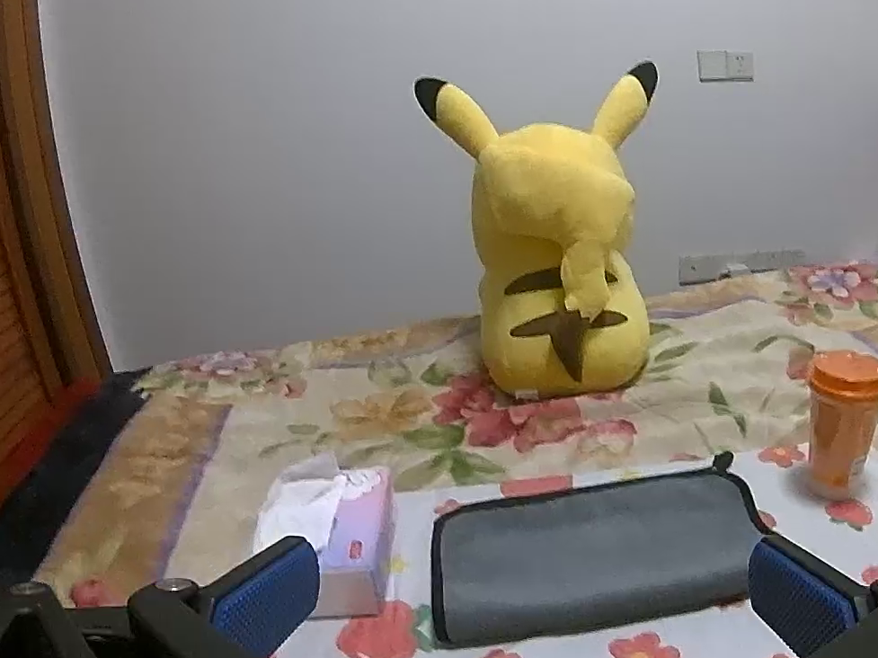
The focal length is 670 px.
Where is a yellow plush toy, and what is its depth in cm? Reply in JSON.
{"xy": [564, 311], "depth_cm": 85.1}
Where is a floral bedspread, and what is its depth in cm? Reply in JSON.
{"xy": [409, 400], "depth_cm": 97.0}
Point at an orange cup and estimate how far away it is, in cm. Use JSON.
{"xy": [848, 384], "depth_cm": 57.4}
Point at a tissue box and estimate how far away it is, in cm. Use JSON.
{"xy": [354, 562], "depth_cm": 52.1}
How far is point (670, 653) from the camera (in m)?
0.479
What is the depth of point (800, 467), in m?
0.690
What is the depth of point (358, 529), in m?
0.558
